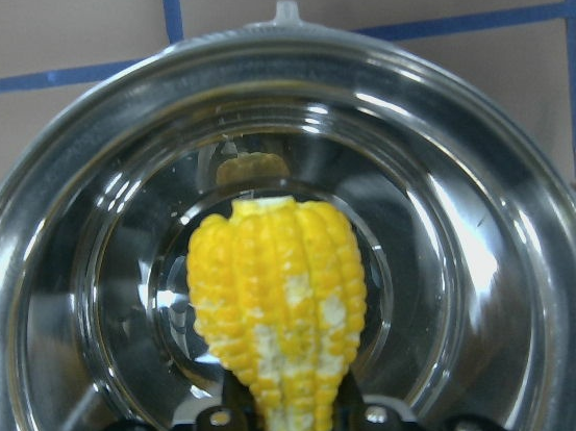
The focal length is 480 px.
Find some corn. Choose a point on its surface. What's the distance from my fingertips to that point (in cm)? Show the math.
Where the fingertips would meet: pixel (282, 377), depth: about 16.0 cm
Corn: pixel (276, 270), depth: about 14.0 cm
Forward = object depth - fingertip depth = 14.0 - 16.0 = -2.0 cm
Right of the fingertips: about -0.3 cm
Down from the fingertips: about -3.8 cm
Straight-line distance = sqrt(forward^2 + right^2 + down^2) = sqrt((-2.0)^2 + (-0.3)^2 + (-3.8)^2) = 4.3 cm
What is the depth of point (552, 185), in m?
0.17
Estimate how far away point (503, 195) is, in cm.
17.9
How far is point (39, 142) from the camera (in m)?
0.17
